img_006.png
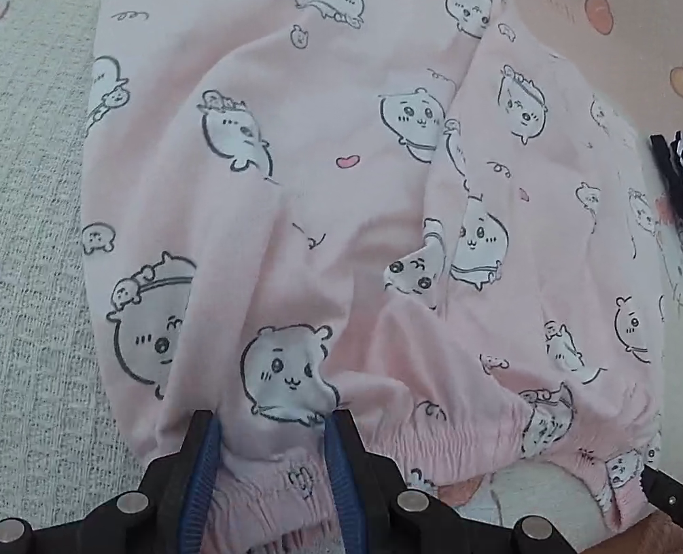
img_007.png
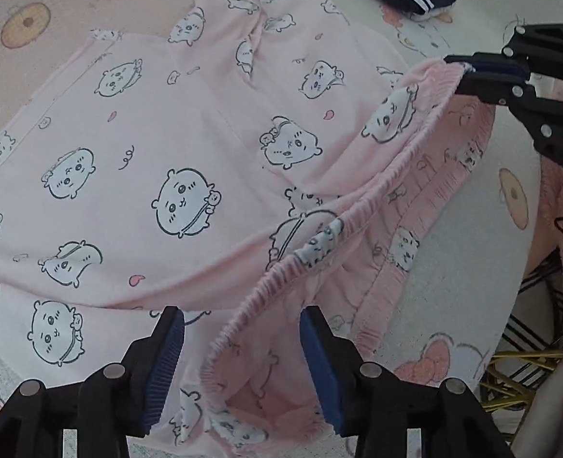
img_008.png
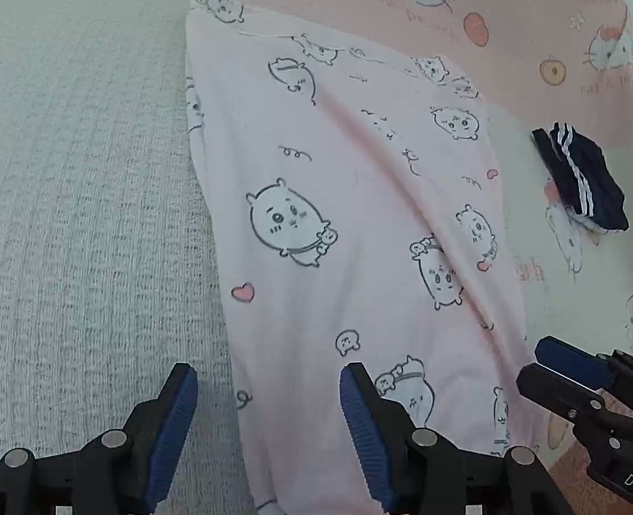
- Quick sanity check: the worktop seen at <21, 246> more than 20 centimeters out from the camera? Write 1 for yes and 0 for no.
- 0
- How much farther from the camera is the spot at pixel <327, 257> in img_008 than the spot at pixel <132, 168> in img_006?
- 5.4 centimeters
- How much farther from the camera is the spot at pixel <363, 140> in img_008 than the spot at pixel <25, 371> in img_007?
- 9.2 centimeters
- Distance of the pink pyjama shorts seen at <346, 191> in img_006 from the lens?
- 12.5 centimeters
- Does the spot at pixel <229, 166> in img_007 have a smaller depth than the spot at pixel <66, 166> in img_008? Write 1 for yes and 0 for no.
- 0
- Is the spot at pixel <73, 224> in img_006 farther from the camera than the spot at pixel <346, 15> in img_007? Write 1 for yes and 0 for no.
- 0
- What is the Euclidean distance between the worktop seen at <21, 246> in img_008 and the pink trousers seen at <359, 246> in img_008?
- 14.8 centimeters
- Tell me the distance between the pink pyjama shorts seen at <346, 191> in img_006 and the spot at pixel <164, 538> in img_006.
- 10.3 centimeters
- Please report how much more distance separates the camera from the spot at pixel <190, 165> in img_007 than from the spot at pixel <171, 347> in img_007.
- 7.6 centimeters
